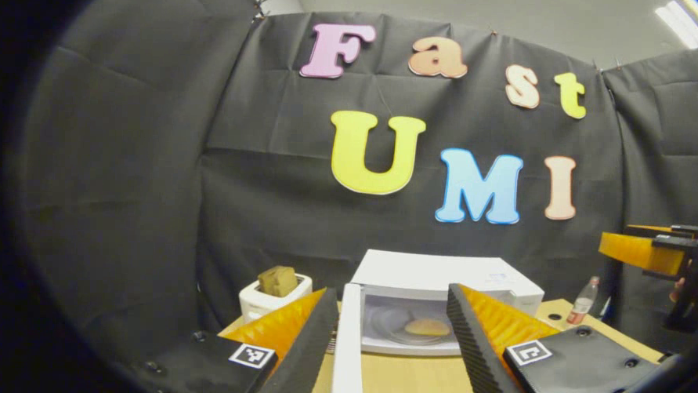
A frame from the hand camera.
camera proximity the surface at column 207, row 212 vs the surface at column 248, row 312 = the surface at column 248, row 312
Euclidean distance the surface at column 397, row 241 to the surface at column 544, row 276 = 27.3 inches
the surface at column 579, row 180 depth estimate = 30.2 inches
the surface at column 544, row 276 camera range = 31.2 inches
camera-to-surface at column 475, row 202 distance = 33.9 inches
